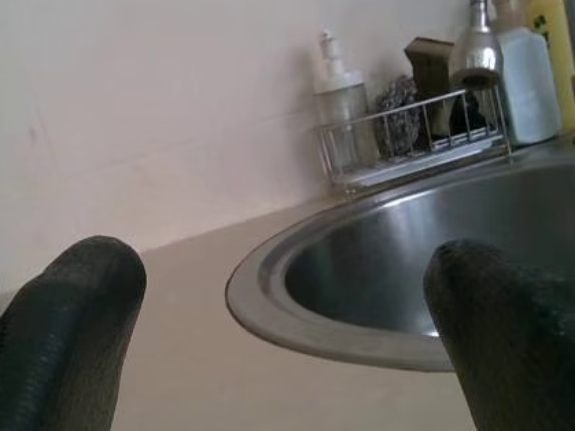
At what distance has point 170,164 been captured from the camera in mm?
657

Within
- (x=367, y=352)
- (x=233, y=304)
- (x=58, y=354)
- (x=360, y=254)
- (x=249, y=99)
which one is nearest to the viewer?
(x=58, y=354)

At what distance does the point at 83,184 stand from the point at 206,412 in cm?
45.1

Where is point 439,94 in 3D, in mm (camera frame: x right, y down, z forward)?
(167, -135, 627)

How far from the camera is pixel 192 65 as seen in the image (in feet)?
2.116

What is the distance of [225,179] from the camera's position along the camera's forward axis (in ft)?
2.202

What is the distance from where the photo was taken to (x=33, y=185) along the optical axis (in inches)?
24.91

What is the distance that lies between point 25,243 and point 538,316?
0.662 meters

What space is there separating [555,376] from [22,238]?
0.665 m

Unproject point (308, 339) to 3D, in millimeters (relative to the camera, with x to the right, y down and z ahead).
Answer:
(11, 68, 310)

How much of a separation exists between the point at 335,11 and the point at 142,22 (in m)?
0.228

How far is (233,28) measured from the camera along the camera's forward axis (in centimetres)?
64.7

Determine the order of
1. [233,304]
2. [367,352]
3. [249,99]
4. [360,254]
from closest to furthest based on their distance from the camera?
[367,352], [233,304], [360,254], [249,99]

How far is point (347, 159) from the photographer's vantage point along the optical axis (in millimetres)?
651

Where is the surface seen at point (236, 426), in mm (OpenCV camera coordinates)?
(-22, 90, 242)

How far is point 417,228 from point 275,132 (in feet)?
0.666

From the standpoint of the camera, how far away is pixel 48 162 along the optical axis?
0.632 metres

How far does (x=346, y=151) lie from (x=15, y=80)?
0.387 meters

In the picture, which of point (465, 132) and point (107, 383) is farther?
point (465, 132)

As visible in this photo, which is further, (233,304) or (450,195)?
(450,195)

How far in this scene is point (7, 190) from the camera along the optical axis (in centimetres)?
62.8

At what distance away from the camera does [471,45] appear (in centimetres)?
44.8

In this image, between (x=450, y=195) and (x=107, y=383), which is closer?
(x=107, y=383)
